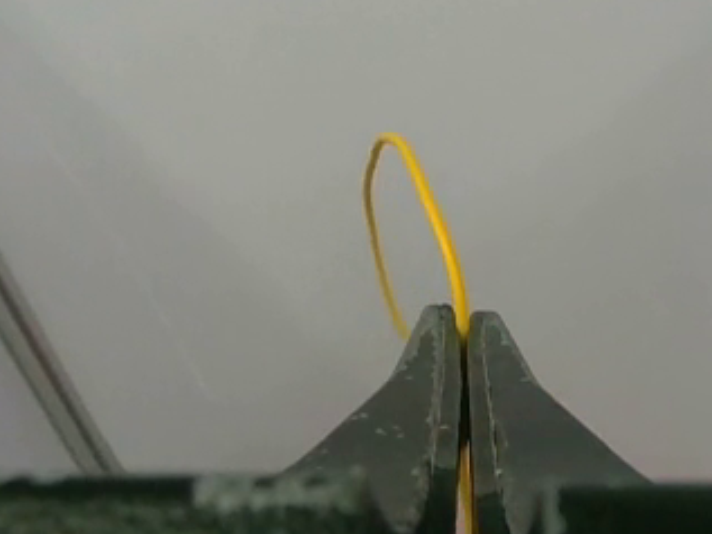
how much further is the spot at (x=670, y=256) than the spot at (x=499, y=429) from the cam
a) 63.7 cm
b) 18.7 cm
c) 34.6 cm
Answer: c
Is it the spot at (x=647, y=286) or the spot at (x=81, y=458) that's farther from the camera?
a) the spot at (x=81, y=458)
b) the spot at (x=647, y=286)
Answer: a
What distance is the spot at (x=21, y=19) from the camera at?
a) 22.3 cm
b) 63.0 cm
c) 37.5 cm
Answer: b
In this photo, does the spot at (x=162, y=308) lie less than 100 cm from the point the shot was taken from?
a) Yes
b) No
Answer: a
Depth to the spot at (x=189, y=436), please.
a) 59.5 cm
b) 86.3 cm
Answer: b
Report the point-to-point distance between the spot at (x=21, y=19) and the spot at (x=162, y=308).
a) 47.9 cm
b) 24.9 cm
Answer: b
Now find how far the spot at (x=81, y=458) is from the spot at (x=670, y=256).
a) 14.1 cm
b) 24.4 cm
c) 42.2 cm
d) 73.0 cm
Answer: d
